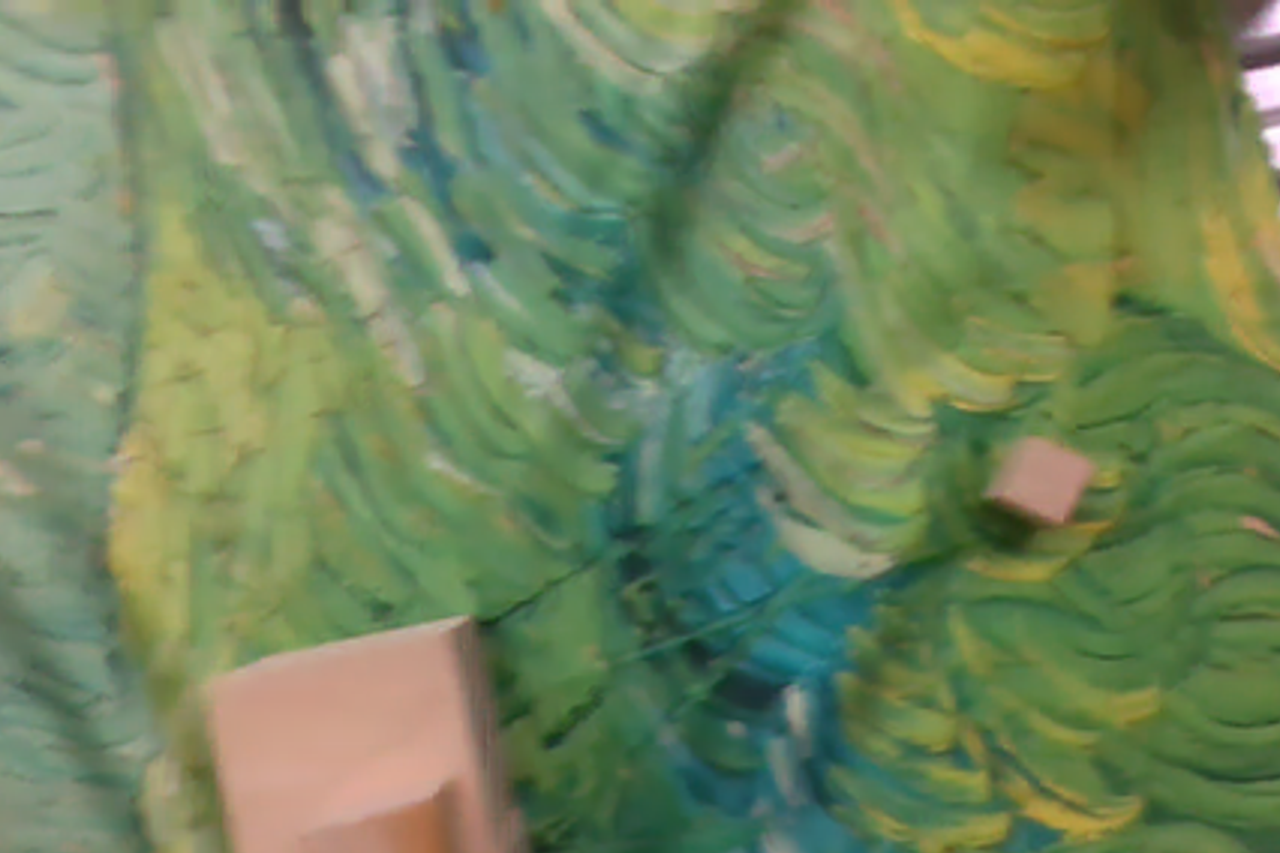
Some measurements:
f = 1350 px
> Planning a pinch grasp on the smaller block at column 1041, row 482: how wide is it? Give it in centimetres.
2.4 cm
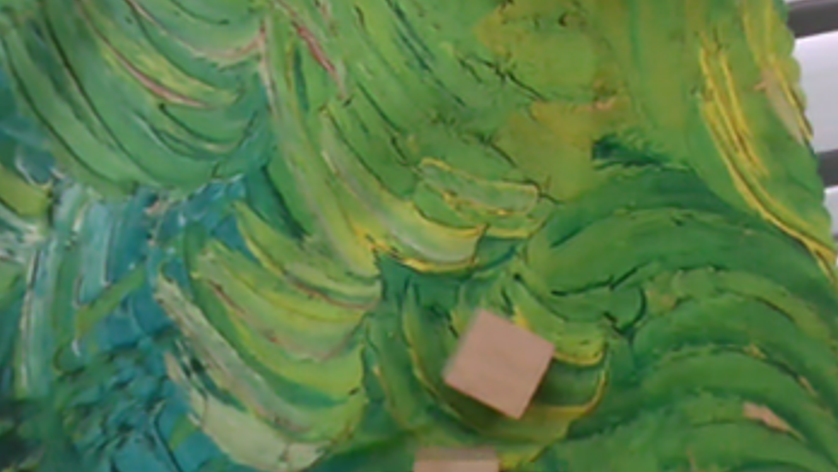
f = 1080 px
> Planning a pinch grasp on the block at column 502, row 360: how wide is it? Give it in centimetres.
2.0 cm
